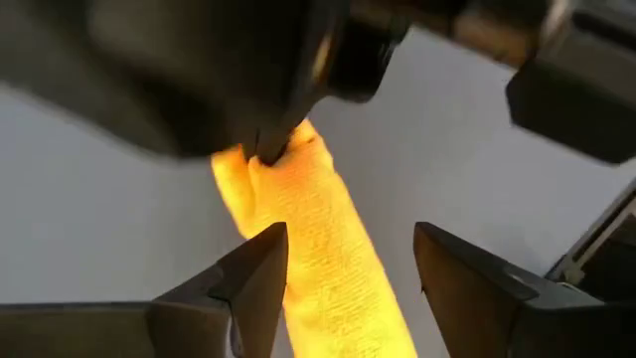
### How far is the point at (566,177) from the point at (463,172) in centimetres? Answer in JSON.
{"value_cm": 7.4}

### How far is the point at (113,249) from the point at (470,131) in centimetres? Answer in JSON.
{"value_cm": 18.6}

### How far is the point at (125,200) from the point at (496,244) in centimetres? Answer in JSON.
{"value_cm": 20.3}

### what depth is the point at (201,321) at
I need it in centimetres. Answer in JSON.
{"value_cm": 4.8}

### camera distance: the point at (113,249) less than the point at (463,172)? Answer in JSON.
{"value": true}

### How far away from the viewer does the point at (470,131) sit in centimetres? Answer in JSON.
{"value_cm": 17.2}

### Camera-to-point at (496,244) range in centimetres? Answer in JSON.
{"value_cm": 19.5}

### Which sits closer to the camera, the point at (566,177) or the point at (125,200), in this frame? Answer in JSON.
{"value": "point at (125,200)"}

